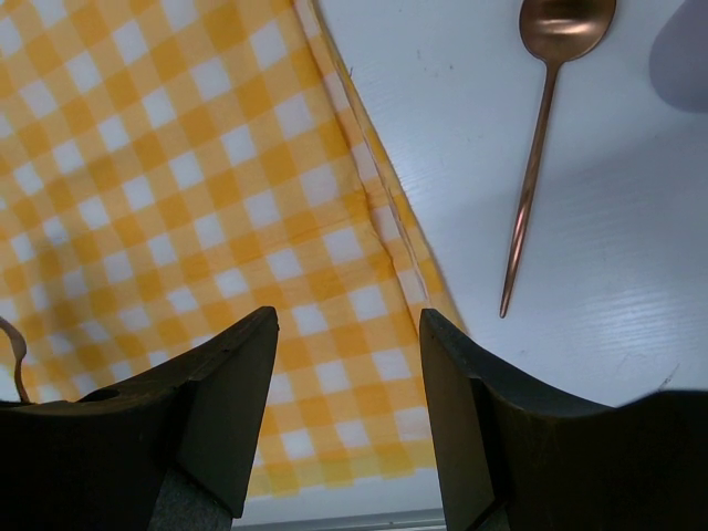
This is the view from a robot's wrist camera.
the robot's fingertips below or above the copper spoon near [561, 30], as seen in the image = below
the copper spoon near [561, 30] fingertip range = 0.216 m
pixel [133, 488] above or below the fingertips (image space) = below
